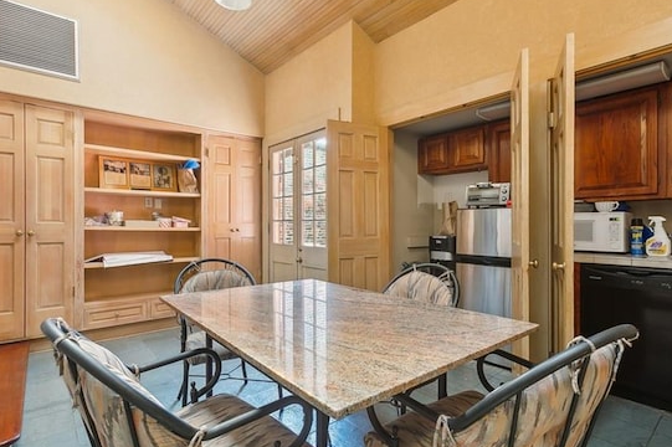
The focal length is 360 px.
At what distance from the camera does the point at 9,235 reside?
3203 millimetres

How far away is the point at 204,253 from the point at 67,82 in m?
2.14

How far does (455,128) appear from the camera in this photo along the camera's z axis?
3968mm

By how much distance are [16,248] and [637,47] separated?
4.96 m

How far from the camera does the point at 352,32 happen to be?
355 centimetres

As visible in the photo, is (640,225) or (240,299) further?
(640,225)

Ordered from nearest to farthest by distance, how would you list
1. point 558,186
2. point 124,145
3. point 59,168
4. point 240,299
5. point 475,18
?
point 240,299 < point 558,186 < point 475,18 < point 59,168 < point 124,145

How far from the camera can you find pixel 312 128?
12.7ft

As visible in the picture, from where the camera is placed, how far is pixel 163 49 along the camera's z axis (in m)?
3.97

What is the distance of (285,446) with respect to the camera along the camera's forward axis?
3.65 feet

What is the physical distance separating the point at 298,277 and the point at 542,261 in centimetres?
242

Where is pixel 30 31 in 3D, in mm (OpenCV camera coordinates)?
(-2765, -1734, 3272)

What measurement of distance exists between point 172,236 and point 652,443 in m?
4.64

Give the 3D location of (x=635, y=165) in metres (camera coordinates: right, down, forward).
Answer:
(2.22, -0.43, 2.65)

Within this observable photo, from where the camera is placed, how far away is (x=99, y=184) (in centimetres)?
388

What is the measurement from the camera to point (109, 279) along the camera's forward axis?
4.00 metres

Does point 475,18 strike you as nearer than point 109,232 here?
Yes

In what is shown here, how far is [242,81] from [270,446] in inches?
173

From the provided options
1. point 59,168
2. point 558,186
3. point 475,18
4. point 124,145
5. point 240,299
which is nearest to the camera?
point 240,299

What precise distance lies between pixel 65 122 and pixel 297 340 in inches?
142

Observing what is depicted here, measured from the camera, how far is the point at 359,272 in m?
3.57

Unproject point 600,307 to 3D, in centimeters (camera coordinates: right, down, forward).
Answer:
(186, 59, 250)
